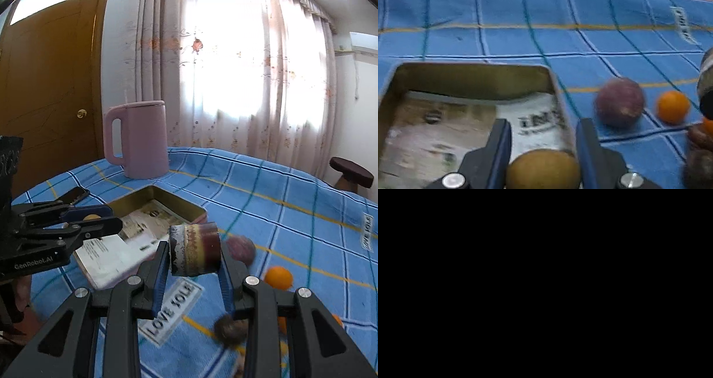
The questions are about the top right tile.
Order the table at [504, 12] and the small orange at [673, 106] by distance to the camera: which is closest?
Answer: The small orange.
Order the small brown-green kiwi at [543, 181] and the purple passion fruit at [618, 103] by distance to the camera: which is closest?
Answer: The small brown-green kiwi.
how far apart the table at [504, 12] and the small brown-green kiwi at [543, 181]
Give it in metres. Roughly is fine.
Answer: 0.37 m.
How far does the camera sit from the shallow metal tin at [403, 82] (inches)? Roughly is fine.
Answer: 10 in.
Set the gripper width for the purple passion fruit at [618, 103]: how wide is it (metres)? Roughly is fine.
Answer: 0.05 m.
